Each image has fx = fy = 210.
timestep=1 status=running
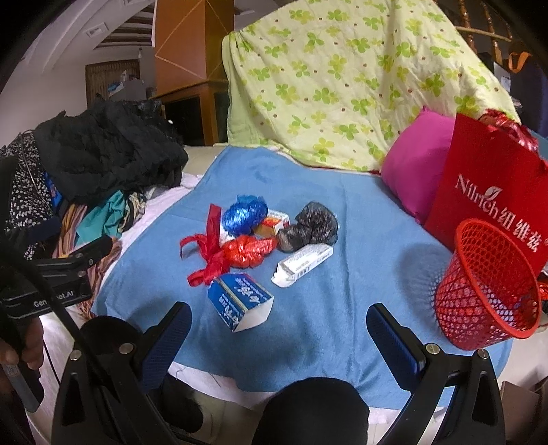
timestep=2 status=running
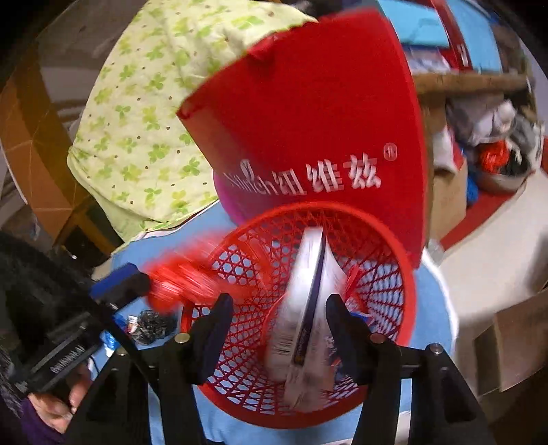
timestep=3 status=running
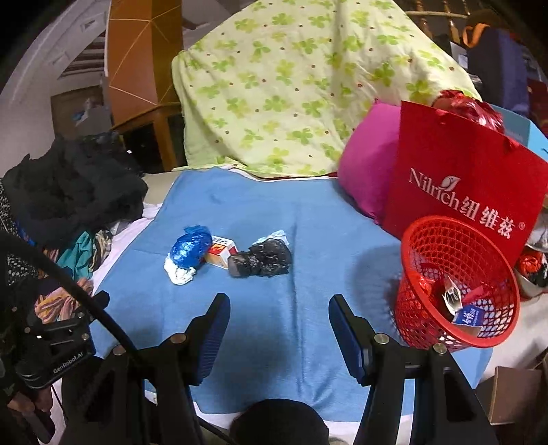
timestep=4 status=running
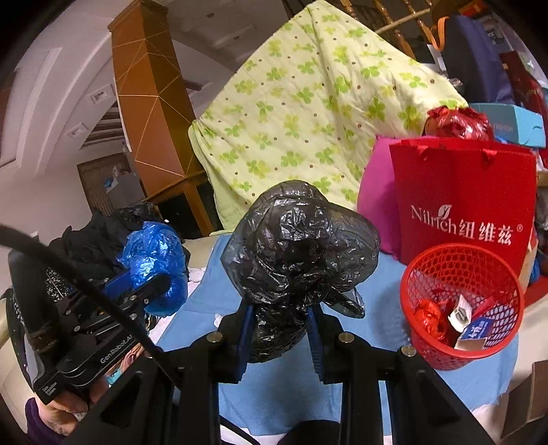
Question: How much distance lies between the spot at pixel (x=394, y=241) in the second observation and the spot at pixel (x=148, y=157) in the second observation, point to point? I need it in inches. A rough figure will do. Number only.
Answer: 45

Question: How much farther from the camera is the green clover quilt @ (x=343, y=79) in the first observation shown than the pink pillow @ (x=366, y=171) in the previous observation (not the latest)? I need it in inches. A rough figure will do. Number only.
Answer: 11

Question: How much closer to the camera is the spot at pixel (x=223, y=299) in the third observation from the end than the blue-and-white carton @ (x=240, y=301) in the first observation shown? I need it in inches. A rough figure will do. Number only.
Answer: 6

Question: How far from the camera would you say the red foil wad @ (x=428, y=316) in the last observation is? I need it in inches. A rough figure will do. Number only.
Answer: 11

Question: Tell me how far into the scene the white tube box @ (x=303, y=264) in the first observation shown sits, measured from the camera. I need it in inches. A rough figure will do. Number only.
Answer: 14

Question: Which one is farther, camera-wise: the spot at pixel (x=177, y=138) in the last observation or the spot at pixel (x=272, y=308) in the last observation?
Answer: spot at pixel (x=177, y=138) in the last observation

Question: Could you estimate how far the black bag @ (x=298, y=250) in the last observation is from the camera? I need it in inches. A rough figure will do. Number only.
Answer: 4

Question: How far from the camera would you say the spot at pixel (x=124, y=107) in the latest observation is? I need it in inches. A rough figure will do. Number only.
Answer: 36

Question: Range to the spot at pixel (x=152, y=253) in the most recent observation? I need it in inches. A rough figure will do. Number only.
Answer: 7

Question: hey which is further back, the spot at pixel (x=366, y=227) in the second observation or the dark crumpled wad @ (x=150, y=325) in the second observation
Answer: dark crumpled wad @ (x=150, y=325) in the second observation

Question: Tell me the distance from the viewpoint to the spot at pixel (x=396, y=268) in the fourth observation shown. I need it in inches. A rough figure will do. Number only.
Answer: 20

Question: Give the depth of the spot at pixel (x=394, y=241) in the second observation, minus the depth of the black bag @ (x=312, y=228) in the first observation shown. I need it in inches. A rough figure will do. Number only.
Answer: -8

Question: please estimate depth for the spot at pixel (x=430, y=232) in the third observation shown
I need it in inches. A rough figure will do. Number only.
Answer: 12

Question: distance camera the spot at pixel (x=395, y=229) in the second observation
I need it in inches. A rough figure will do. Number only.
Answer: 9

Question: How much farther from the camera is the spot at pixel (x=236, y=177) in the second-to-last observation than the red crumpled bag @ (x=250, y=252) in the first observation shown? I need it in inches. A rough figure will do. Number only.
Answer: 17

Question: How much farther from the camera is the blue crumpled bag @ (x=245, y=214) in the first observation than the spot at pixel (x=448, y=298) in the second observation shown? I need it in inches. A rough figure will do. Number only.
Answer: 7

